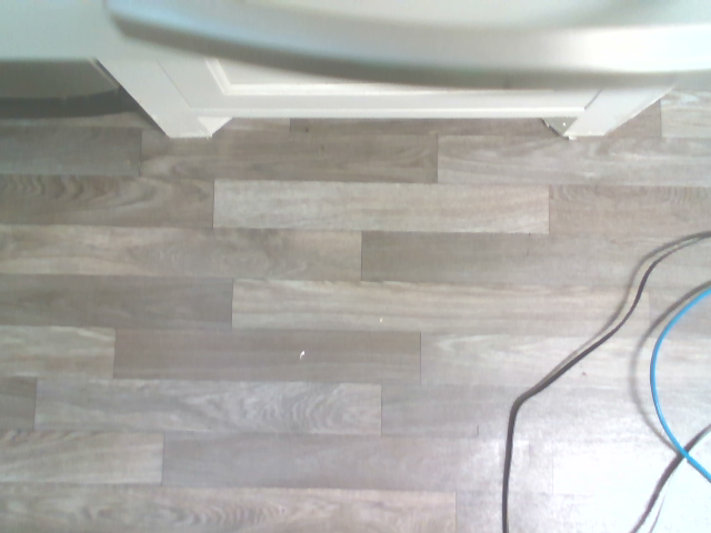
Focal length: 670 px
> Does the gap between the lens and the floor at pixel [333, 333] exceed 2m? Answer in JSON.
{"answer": false}
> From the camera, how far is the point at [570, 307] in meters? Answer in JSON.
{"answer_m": 0.887}
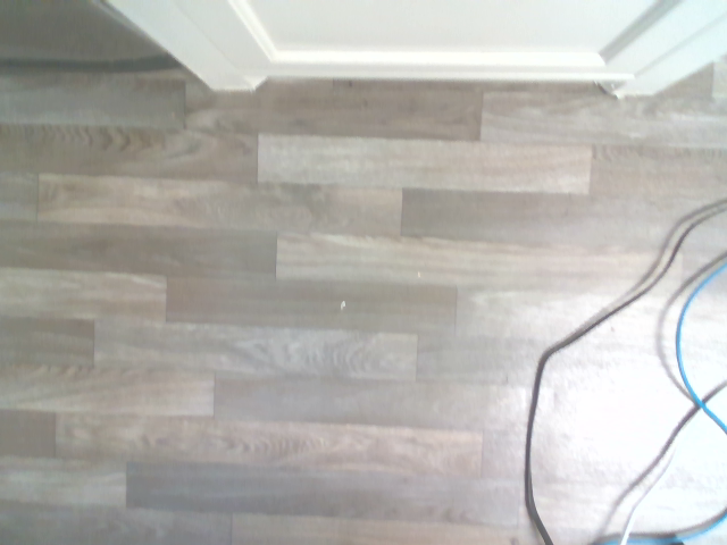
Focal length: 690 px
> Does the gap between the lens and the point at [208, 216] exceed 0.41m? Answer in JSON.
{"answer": true}
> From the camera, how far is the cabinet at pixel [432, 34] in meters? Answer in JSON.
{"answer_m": 0.718}
